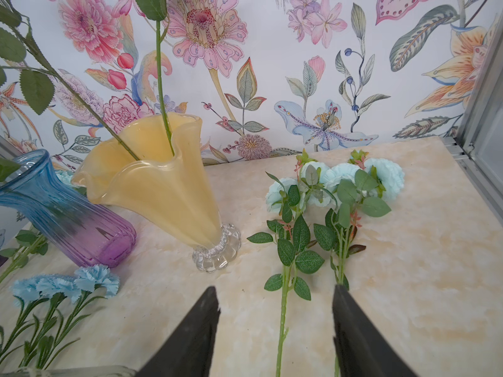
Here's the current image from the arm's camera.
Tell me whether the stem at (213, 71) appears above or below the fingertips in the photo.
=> In the photo, the stem at (213, 71) is above the fingertips.
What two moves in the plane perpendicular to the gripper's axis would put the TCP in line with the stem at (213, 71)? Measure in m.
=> 0.126m left and 0.082m up should do it.
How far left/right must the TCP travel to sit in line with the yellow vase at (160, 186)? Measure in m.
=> That's 0.122m left.
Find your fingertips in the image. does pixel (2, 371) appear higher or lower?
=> In the image, pixel (2, 371) appears lower than the fingertips.
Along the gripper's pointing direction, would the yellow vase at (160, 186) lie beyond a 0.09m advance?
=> Yes.
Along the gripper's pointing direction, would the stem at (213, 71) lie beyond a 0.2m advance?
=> Yes.
